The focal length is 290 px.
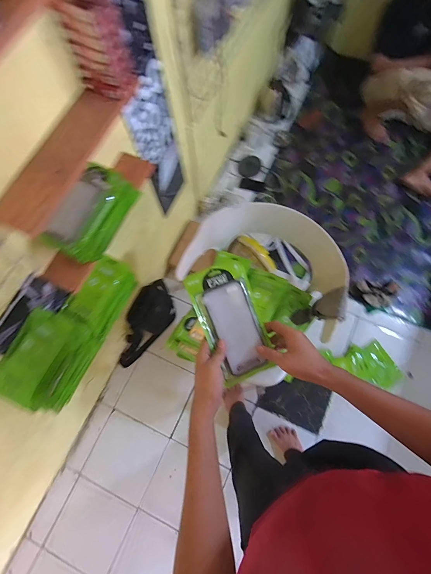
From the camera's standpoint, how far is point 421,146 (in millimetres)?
1776

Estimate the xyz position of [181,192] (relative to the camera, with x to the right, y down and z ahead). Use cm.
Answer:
(-15.1, -41.6, 129.7)

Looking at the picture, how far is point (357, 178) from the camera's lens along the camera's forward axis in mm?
1702

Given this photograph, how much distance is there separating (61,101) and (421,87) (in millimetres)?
1679

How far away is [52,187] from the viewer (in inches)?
21.47

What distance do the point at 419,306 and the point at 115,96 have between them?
1.579 meters

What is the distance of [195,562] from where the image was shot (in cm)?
34.8

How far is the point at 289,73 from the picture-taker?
1.805 meters

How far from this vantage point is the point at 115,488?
1276mm

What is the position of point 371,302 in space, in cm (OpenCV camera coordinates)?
(78.2, 7.9, 147.3)

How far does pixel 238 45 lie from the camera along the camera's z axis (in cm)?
117.0

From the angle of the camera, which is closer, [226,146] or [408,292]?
[408,292]

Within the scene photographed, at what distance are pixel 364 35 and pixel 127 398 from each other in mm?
2321

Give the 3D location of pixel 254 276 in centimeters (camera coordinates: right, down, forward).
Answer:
(13.0, -3.4, 97.3)

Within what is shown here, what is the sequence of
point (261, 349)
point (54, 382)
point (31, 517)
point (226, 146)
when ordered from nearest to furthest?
point (261, 349), point (54, 382), point (31, 517), point (226, 146)

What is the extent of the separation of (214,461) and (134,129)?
815 millimetres

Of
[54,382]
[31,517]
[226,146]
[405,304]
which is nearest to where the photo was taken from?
[54,382]

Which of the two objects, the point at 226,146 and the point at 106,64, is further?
the point at 226,146

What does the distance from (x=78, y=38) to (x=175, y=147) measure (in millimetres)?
596

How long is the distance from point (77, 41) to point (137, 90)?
0.269m

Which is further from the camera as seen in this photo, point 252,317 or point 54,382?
point 54,382

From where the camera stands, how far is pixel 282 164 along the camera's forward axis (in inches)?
67.95

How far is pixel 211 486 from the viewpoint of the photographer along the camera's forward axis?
0.409 meters
